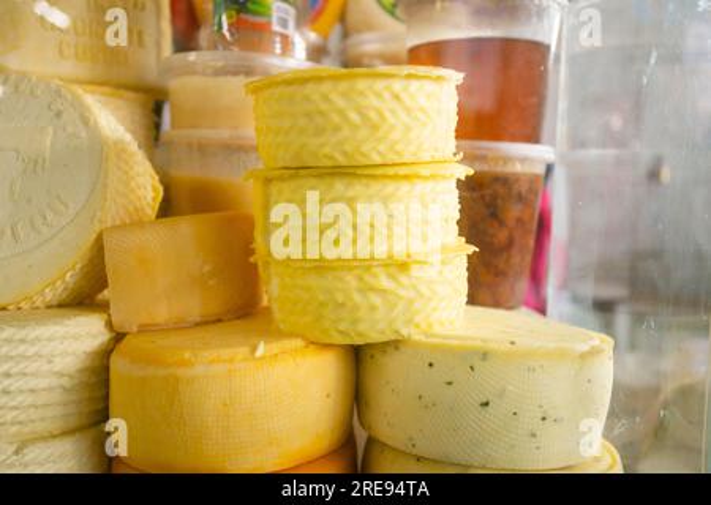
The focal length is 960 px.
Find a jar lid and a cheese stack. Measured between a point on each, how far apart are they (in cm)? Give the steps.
Jar lid: pixel (228, 63), depth ≈ 68.7 cm
Cheese stack: pixel (361, 202), depth ≈ 51.7 cm
Offset across the image ≈ 14.3 cm
Depth offset = 68.7 - 51.7 = 17.0 cm
Straight-line distance = √(offset across the image² + depth offset²) = √(14.3² + 17.0²) = 22.2 cm
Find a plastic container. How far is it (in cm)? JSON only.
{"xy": [501, 218], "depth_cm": 67.4}
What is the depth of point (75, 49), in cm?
65.0
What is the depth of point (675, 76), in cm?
63.3
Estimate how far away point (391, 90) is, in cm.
51.7
